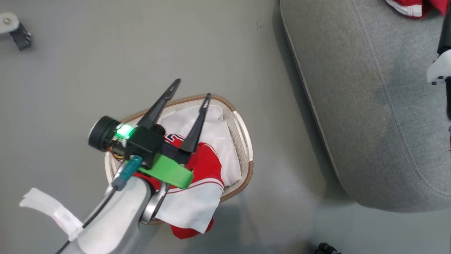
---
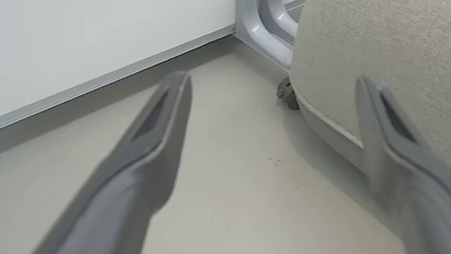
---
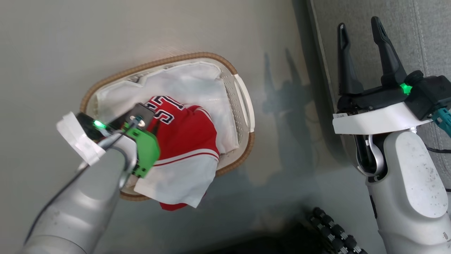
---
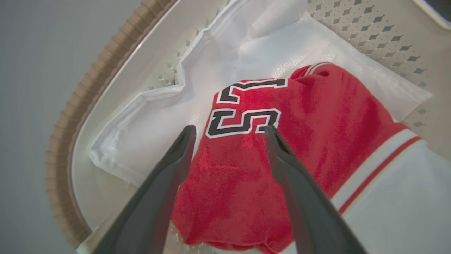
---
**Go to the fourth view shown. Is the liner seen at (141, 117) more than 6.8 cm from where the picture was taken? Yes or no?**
yes

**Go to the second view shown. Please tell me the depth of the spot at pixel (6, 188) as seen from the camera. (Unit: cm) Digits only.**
59.1

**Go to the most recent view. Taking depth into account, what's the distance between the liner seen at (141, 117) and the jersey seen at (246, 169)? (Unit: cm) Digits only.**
9.7

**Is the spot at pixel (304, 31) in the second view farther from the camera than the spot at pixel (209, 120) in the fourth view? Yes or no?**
yes

